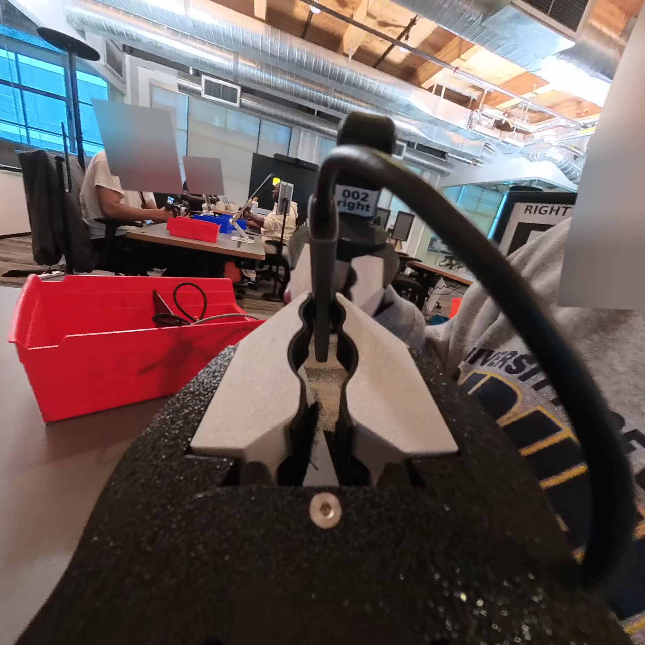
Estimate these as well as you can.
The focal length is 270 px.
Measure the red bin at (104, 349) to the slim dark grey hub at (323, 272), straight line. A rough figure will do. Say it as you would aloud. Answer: twenty-eight centimetres
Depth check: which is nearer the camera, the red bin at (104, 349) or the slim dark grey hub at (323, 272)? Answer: the slim dark grey hub
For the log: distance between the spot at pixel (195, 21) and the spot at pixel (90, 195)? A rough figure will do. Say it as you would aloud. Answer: three hundred thirty-three centimetres
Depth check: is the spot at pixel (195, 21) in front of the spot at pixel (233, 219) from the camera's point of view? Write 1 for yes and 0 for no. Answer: 0
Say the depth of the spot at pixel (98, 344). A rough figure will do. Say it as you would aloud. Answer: twenty-seven centimetres
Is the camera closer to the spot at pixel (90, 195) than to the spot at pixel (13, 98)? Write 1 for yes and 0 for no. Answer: 1
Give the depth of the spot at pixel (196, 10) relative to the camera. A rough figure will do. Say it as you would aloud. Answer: three hundred twenty-three centimetres
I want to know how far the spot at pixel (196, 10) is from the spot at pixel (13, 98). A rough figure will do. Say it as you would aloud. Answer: two hundred ninety-seven centimetres
